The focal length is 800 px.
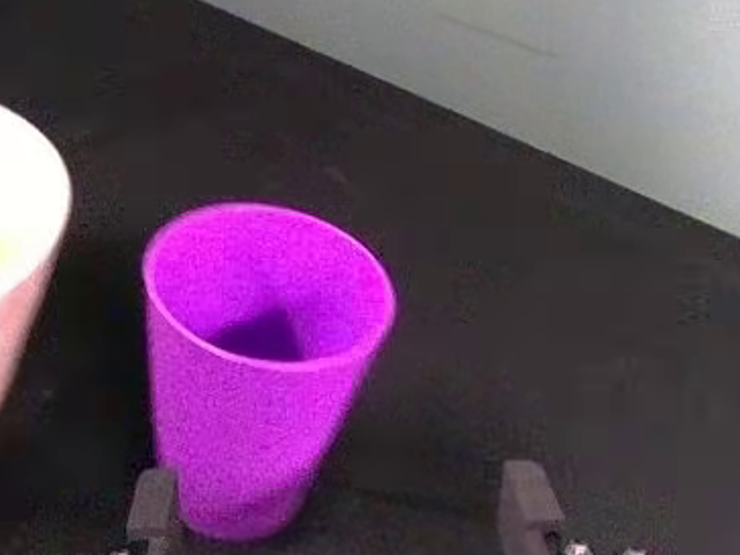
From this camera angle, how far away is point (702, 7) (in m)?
0.677

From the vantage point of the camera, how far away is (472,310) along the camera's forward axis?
35.8 centimetres

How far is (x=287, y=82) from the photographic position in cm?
47.8

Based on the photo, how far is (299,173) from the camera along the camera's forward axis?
0.407 meters

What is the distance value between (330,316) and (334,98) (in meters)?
0.265

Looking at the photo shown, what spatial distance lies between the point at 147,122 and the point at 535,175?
0.706ft

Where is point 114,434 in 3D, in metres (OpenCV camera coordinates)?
(-0.085, 0.052, 0.266)

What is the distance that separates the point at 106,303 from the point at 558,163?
275mm

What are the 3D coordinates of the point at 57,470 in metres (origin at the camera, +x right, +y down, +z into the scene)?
(-0.099, 0.061, 0.252)

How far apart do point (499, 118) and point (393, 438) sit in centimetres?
57.3

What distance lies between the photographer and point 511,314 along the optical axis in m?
0.361

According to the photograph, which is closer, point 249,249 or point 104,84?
point 249,249

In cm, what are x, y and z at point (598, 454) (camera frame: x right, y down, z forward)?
(8.3, 6.4, 31.4)

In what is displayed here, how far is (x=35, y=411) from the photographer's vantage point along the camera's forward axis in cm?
26.5

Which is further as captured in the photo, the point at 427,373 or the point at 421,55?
the point at 421,55

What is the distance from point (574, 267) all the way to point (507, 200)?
0.055 meters

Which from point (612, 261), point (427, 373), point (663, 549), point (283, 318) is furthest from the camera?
point (612, 261)

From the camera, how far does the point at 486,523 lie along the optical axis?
279mm

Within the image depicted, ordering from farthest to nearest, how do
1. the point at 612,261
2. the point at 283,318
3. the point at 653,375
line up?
the point at 612,261 → the point at 653,375 → the point at 283,318

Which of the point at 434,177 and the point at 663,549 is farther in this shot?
the point at 434,177

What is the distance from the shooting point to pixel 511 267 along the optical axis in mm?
386

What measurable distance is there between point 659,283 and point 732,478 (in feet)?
0.350

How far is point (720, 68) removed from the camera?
694mm
